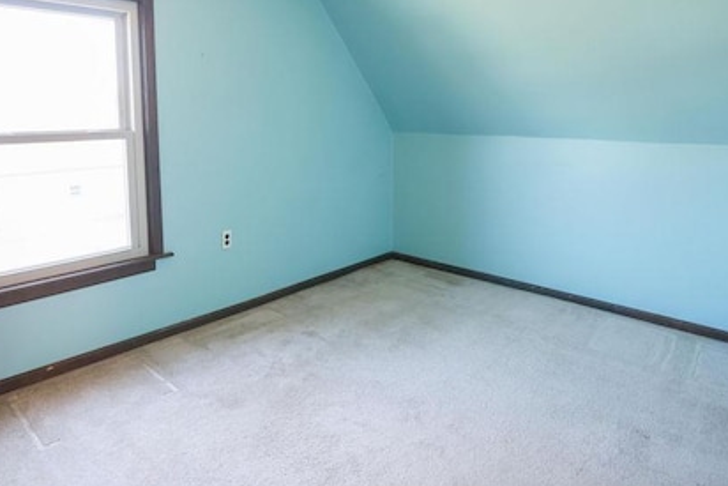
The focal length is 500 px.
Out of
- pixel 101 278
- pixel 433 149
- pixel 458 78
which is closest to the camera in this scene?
pixel 101 278

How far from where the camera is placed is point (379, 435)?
7.24 ft

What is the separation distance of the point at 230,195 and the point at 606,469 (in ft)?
7.39

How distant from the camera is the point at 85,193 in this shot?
2.45 m

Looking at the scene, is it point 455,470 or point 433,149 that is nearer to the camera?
point 455,470

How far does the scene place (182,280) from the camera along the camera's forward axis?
2895 mm

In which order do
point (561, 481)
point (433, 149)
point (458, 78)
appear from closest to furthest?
point (561, 481), point (458, 78), point (433, 149)

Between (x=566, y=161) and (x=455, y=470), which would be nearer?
(x=455, y=470)

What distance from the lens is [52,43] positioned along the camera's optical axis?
2.15 metres

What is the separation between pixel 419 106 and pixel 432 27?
2.71 feet

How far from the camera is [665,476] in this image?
2.13 metres

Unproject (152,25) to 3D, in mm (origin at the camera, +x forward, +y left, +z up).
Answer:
(2412, 1113, 1145)

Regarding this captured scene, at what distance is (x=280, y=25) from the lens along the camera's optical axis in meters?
3.12

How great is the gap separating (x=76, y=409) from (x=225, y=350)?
32.1 inches

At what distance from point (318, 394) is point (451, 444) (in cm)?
62

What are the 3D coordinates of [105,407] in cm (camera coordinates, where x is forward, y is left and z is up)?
(220, 117, -74)

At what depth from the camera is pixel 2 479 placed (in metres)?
1.74

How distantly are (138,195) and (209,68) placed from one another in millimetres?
845

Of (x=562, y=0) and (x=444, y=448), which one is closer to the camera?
(x=444, y=448)

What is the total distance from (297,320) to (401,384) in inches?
35.3

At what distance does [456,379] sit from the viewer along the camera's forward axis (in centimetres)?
269

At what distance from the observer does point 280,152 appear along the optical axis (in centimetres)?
333

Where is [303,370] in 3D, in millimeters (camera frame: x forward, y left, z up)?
(2661, 334, -646)
